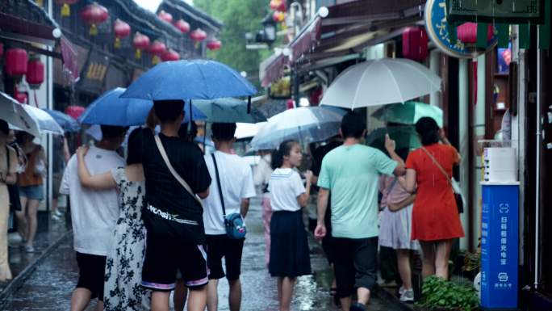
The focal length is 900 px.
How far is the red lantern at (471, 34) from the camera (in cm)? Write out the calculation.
Endpoints: (456, 34), (493, 34)
Actual size ≈ 33.2 cm
Size in the image = 493 - 456 = 37 px
Depth = focal length × actual size / size in the image = 900 × 33.2 / 37 = 807.6 cm
